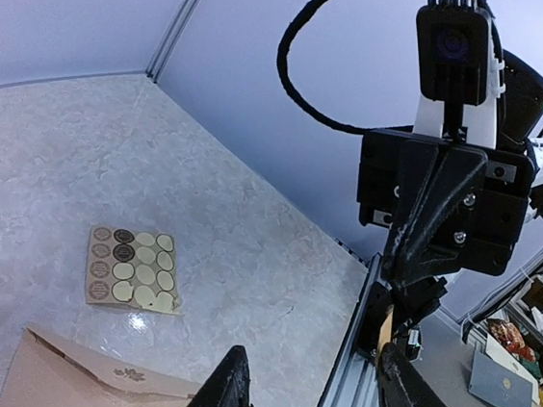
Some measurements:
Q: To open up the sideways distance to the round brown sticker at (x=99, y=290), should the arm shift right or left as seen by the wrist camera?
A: right
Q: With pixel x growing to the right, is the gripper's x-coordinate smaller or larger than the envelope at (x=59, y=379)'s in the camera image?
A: larger
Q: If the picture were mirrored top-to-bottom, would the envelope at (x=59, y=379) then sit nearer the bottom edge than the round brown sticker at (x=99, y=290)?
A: no
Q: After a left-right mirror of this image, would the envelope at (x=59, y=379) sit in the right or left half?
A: right
